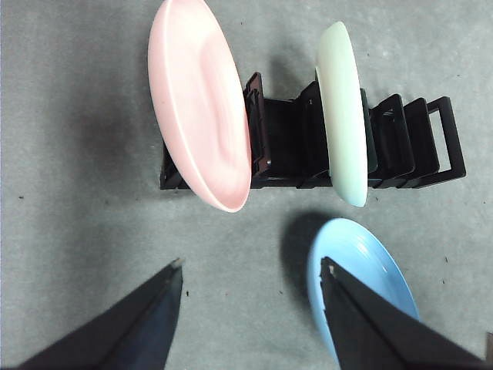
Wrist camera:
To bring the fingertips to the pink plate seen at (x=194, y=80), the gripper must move 5.8 centimetres left, 4.7 centimetres up and 25.3 centimetres forward.
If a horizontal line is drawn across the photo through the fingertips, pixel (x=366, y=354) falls below it.
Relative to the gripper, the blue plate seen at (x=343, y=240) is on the right.
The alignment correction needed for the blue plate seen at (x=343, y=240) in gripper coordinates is 11.6 centimetres right and 15.4 centimetres down.
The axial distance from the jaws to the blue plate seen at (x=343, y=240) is 29.3 centimetres.
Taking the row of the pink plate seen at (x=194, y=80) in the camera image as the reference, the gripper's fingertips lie below it.
